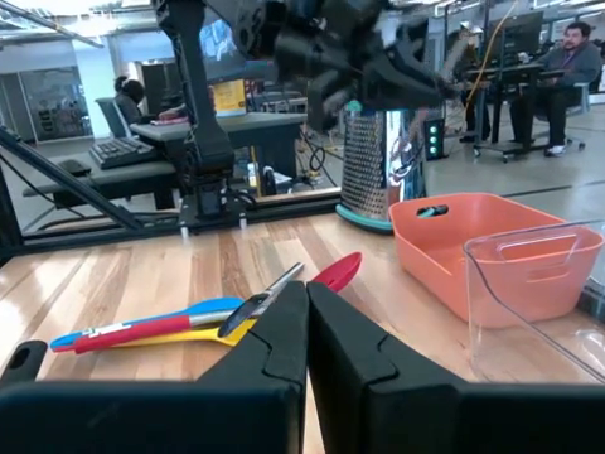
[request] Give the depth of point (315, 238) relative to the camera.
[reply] 68 cm
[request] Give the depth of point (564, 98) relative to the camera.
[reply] 457 cm
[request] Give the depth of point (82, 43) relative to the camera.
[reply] 431 cm
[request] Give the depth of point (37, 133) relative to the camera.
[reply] 433 cm
